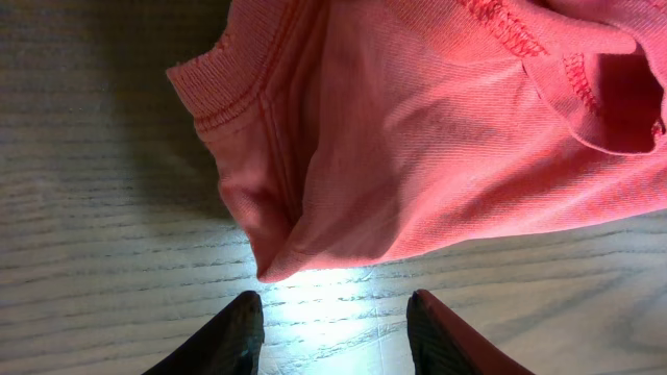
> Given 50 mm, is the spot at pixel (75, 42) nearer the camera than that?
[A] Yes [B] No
[B]
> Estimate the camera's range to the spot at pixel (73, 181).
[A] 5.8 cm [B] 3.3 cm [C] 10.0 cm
[C]
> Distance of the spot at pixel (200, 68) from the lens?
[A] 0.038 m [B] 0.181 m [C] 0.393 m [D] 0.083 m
[D]
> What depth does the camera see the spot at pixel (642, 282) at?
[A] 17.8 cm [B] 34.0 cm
[A]
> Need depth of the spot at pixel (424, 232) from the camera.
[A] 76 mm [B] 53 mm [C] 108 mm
[C]
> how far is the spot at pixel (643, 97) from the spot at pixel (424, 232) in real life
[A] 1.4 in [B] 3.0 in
[B]
